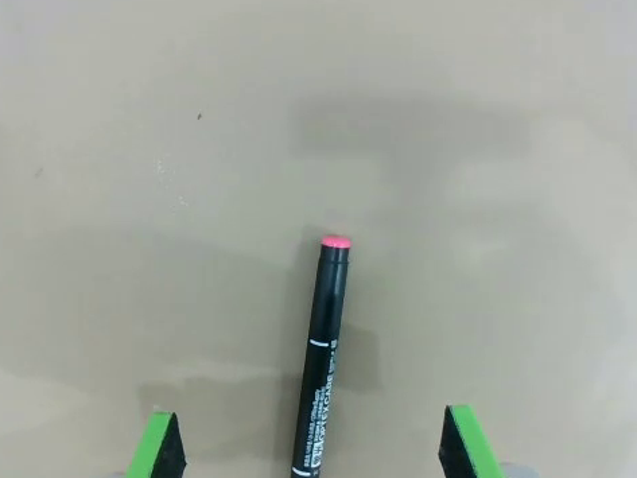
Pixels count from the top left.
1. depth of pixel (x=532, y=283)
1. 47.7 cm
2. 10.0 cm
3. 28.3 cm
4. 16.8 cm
4
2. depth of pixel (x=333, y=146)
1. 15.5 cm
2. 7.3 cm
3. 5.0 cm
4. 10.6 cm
1
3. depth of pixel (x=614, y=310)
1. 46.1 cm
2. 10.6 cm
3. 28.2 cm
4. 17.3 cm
4
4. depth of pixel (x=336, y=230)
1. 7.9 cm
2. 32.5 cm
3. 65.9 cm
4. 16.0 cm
4
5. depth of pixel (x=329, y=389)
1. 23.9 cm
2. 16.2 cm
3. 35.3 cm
2
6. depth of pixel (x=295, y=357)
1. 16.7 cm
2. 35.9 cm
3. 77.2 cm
1
